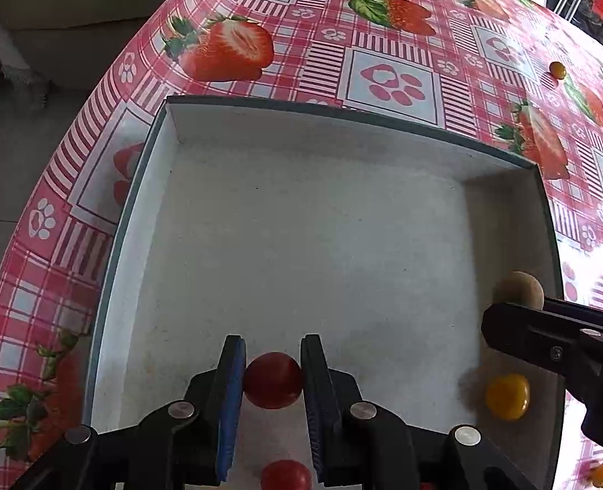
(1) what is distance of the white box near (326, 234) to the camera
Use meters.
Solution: 0.164 meters
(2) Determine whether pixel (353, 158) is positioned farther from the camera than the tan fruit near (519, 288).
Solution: yes
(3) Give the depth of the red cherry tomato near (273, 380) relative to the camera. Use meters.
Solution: 0.113 meters
